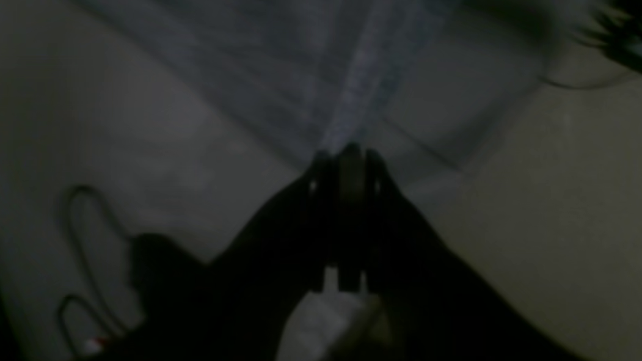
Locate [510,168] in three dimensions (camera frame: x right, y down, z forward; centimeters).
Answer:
(45.8, -3.0, 76.8)

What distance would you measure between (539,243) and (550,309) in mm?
192

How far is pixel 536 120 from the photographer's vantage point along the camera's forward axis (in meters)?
0.708

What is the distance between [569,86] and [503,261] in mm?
456

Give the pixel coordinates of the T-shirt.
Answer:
[289, 57]

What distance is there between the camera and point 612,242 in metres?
0.692

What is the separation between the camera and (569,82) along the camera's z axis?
0.655 meters

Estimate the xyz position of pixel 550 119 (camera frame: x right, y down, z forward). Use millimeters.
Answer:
(504, -134, 693)

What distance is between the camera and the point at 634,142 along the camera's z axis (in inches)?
24.46

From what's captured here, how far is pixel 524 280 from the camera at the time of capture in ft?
2.715

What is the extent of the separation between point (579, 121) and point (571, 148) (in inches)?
2.29

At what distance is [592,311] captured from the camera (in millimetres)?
755

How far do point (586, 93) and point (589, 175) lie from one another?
0.178 metres

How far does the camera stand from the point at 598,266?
72.1 cm

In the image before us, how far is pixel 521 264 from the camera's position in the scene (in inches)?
32.22
